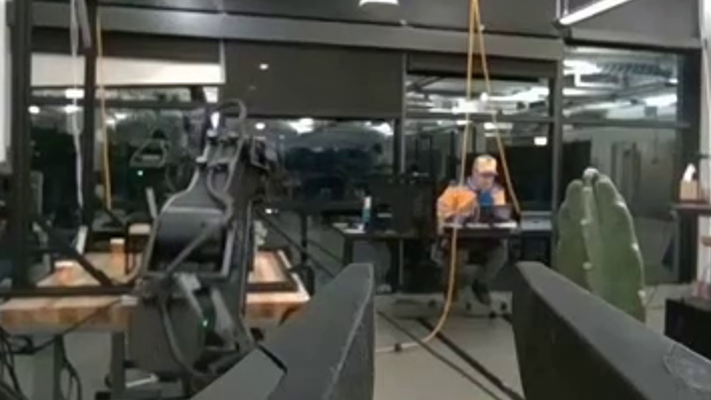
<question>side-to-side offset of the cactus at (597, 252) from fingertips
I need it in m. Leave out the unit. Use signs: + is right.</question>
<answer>+0.136</answer>
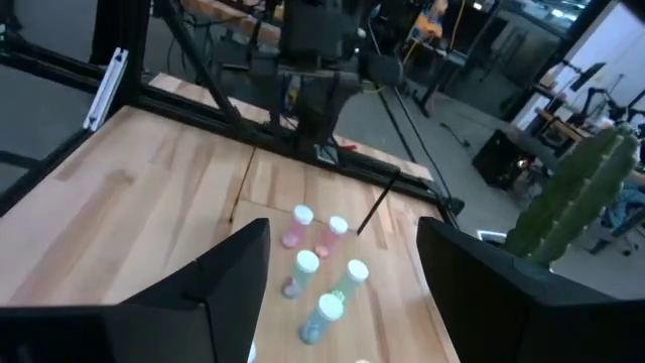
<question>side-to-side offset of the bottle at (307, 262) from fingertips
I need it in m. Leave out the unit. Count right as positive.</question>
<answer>-0.024</answer>
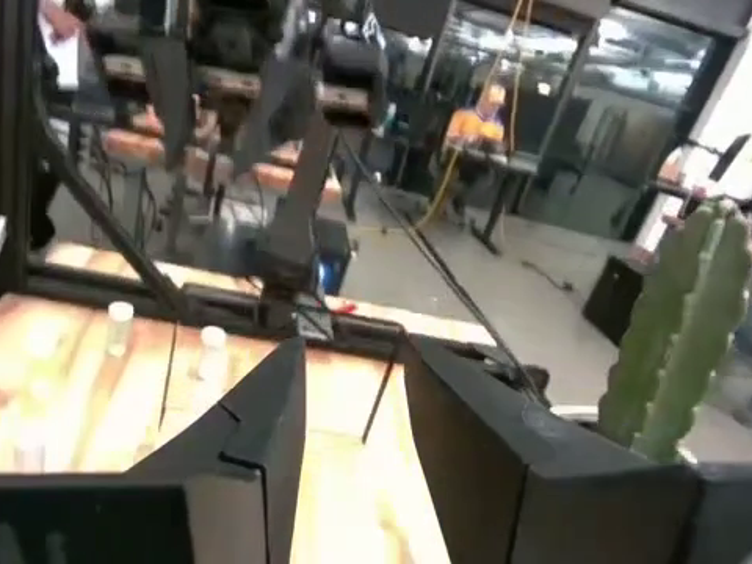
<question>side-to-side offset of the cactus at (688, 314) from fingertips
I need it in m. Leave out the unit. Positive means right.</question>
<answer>+0.266</answer>
